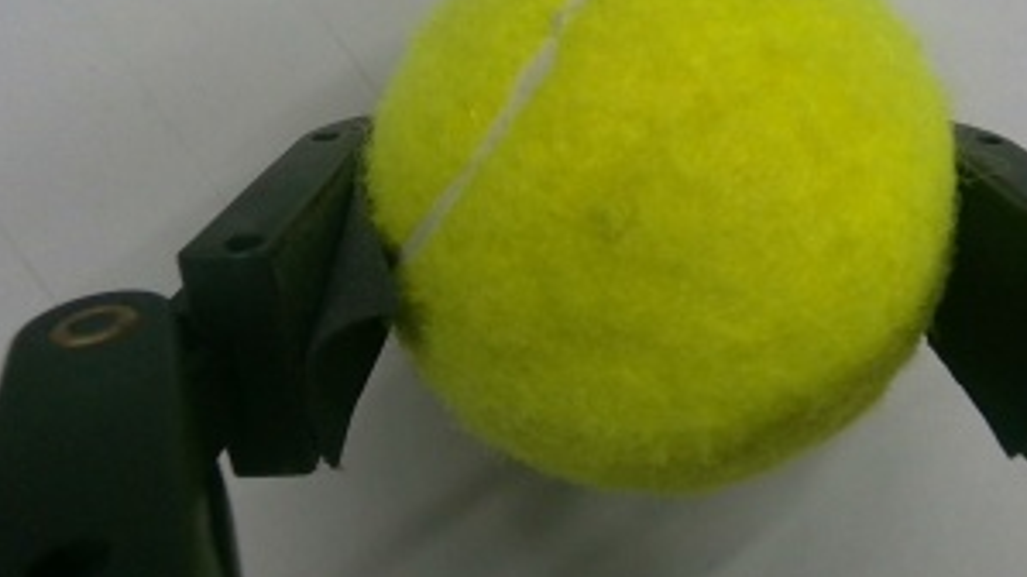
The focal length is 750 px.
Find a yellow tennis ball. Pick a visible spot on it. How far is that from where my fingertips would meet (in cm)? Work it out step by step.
Where the fingertips would meet: pixel (644, 181), depth ≈ 10.8 cm
Yellow tennis ball: pixel (657, 159), depth ≈ 5.7 cm
Ahead = object depth - fingertip depth = 5.7 - 10.8 = -5.1 cm
Right of the fingertips ≈ -0.1 cm
Down from the fingertips ≈ 0.1 cm
Straight-line distance = √(ahead² + right² + down²) = √((-5.1)² + (-0.1)² + 0.1²) = 5.1 cm
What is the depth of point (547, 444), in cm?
6.6
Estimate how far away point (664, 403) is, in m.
0.061
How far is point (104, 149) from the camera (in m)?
0.122
